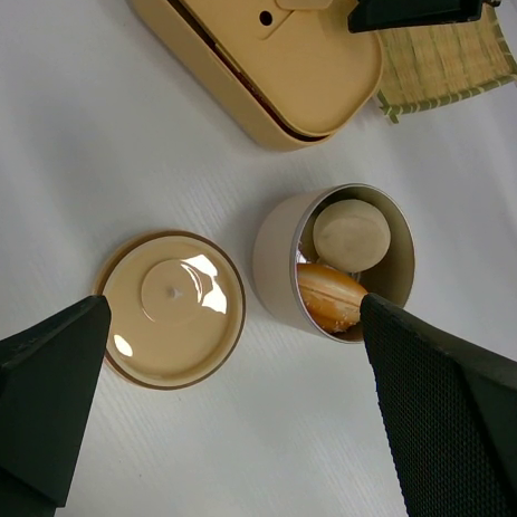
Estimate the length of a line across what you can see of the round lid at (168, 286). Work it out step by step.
Physical size: about 11.0 cm
Opposite edges: (159, 232), (185, 385)
Apparent size = sqrt((185 - 159)^2 + (385 - 232)^2) = 155 px
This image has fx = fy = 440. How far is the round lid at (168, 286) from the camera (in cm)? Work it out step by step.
Distance from the camera = focal length * physical size / apparent size = 440 * 11.0 / 155 = 31.2 cm
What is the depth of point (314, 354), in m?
0.374
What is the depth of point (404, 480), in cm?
11.2
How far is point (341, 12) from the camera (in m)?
0.318
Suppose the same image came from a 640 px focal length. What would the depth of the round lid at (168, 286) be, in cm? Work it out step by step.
Distance from the camera = focal length * physical size / apparent size = 640 * 11.0 / 155 = 45.4 cm
